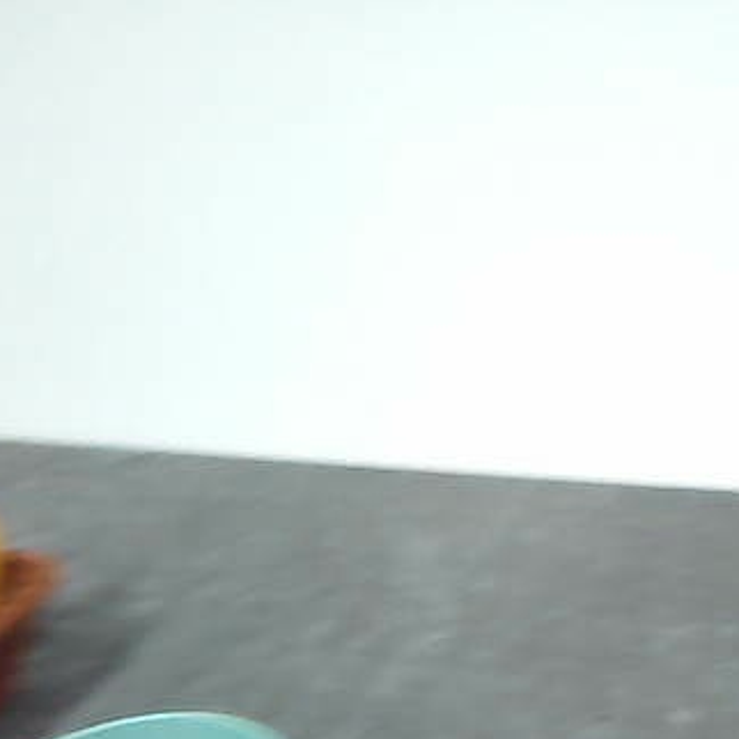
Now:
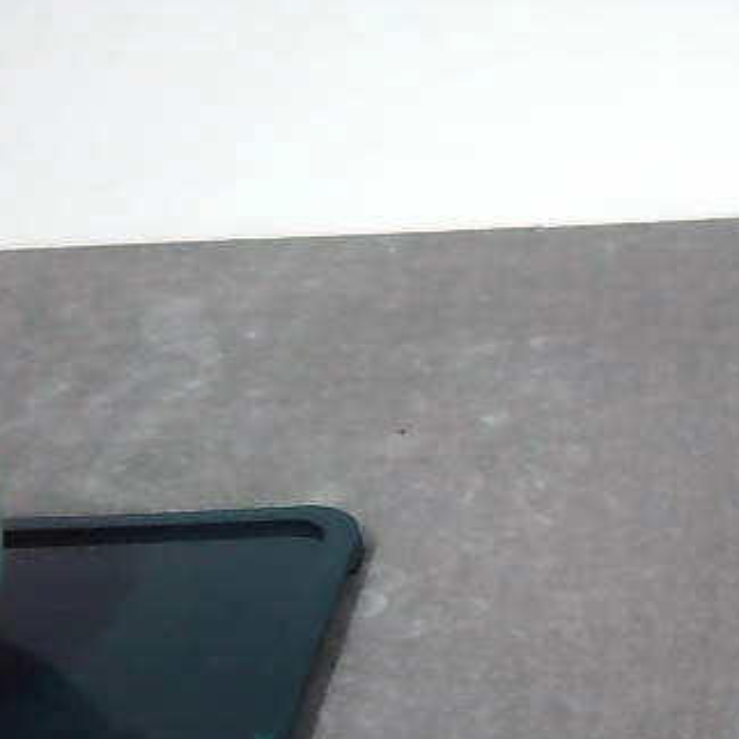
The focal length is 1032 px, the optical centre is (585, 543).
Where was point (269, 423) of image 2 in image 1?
[491, 693]
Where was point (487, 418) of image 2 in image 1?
[677, 716]
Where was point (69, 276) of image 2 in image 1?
[334, 499]
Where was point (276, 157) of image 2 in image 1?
[517, 413]
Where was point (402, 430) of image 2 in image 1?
[603, 718]
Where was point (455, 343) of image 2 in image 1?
[654, 622]
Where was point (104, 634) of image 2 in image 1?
out of view
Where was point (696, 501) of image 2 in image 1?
out of view
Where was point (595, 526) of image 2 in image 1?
out of view
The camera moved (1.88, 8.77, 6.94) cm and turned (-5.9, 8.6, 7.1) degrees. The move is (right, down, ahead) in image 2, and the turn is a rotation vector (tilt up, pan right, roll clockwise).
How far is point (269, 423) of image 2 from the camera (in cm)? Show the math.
Match in image 1: (491, 693)
Lens distortion: small
Without the rotation = (491, 693) rotated by (5.9, -8.6, -7.1) degrees = (347, 608)
Parallax in y = 608 - 423 = 185 px
Pixels from centre = 608 - 543 = 65 px
Depth = (focal length × move down - pixels from centre × move ahead) / parallax = (1032 × 8.77 - 65 × 6.94) / 185 = (9050.64 - 451.1) / 185 = 8599.54 / 185 = 46.5 cm
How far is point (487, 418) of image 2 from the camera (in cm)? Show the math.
Match in image 1: (677, 716)
Lens distortion: small
Without the rotation = (677, 716) rotated by (5.9, -8.6, -7.1) degrees = (536, 605)
Parallax in y = 605 - 418 = 187 px
Pixels from centre = 605 - 543 = 62 px
Depth = (focal length × move down - pixels from centre × move ahead) / parallax = (1032 × 8.77 - 62 × 6.94) / 187 = (9050.64 - 430.28) / 187 = 8620.36 / 187 = 46.1 cm
